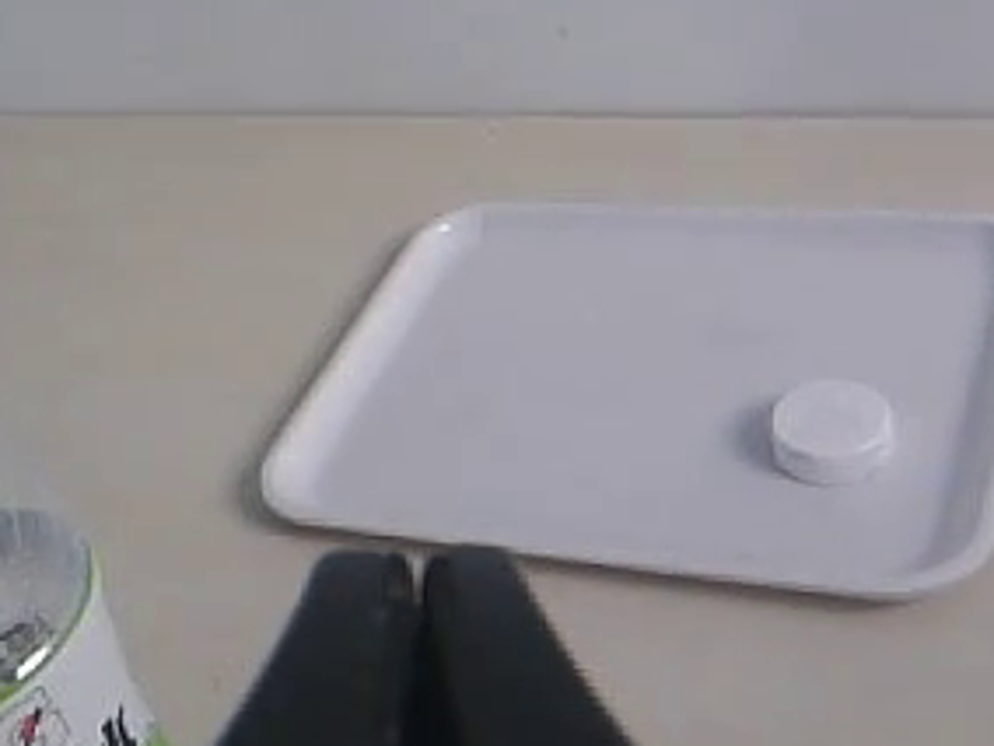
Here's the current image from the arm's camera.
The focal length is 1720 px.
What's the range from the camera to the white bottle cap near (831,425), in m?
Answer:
0.58 m.
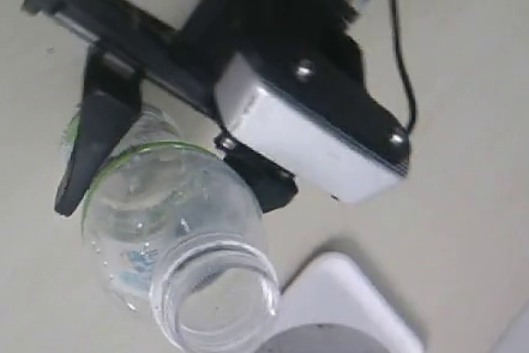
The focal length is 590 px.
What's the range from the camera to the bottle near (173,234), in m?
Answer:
0.20 m.
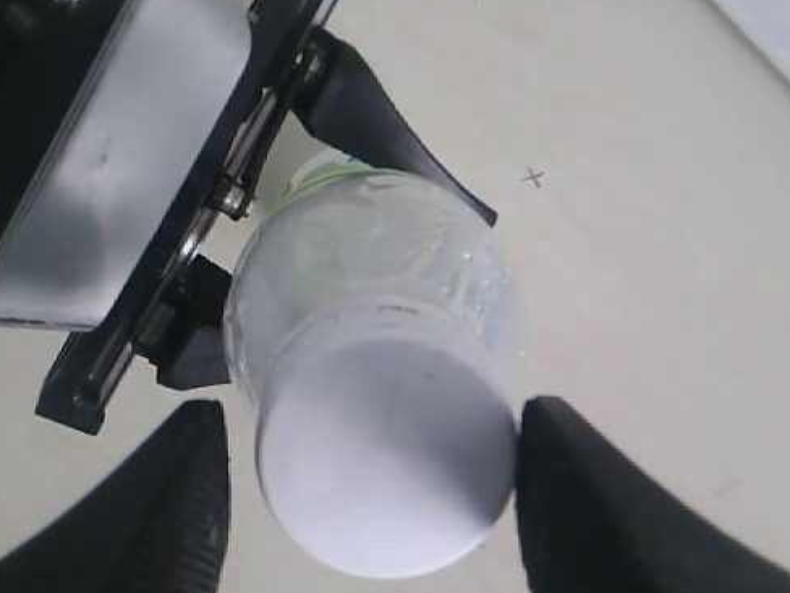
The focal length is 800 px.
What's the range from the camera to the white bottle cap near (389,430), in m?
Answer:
0.12 m.
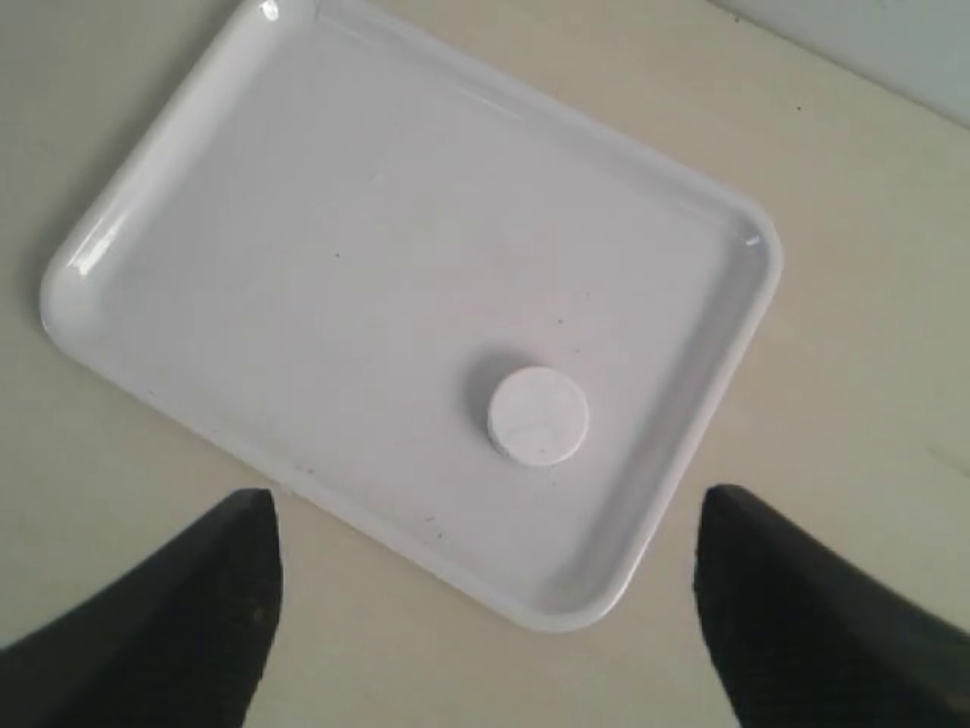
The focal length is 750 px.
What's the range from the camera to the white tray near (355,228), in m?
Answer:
0.32 m.
